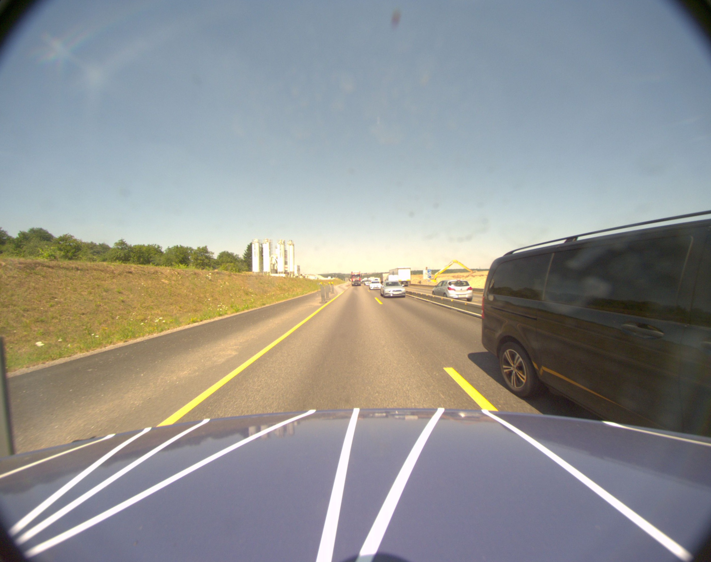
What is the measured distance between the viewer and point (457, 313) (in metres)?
11.3

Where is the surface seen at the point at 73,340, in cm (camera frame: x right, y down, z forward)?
(-950, 191, 838)

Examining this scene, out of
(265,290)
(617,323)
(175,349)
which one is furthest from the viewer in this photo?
(265,290)

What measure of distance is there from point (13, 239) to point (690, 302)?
132 m

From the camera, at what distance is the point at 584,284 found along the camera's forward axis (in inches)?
89.6

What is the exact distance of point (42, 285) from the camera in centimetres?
1008

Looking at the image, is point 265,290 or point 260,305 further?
point 265,290

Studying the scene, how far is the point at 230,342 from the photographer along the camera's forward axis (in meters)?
7.30

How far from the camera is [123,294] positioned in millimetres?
12798

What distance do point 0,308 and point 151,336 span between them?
14.3ft

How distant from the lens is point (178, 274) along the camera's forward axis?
18.8 m

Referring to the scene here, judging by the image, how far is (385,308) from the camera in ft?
47.5

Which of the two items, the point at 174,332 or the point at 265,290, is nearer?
the point at 174,332

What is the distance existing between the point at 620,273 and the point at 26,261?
65.4 feet

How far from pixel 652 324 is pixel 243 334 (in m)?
8.87

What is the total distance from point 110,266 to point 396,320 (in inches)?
652

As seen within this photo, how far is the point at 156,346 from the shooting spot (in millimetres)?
7221

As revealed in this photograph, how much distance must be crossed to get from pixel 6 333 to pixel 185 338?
5.07 meters

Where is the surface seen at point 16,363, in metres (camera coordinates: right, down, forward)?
(-8.74, 2.05, 6.40)

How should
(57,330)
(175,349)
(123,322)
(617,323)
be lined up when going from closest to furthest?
1. (617,323)
2. (175,349)
3. (57,330)
4. (123,322)

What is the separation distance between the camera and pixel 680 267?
2071 millimetres

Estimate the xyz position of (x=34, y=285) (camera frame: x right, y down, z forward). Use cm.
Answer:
(-1271, 6, 985)

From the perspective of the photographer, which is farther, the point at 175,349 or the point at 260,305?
the point at 260,305
